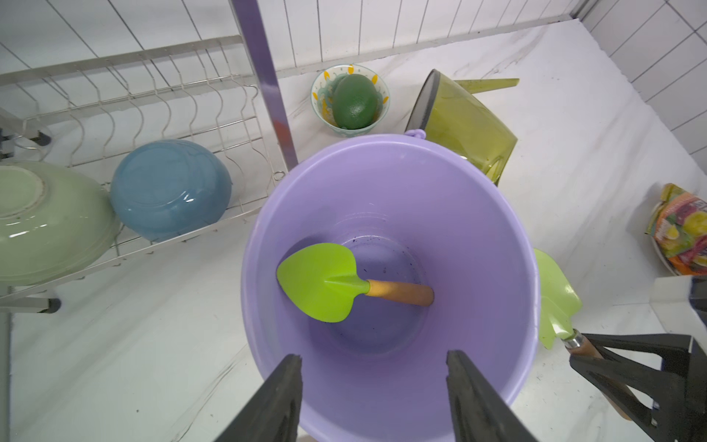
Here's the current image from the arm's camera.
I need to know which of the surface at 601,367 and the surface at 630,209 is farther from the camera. the surface at 630,209
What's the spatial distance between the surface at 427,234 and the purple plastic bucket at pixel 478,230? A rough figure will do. 7 cm
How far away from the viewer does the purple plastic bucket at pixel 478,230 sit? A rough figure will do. 22 cm
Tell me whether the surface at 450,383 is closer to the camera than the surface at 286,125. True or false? true
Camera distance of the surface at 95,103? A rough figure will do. 35 cm
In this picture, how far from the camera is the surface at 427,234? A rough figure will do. 28 cm
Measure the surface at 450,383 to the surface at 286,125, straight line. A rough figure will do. 19 cm
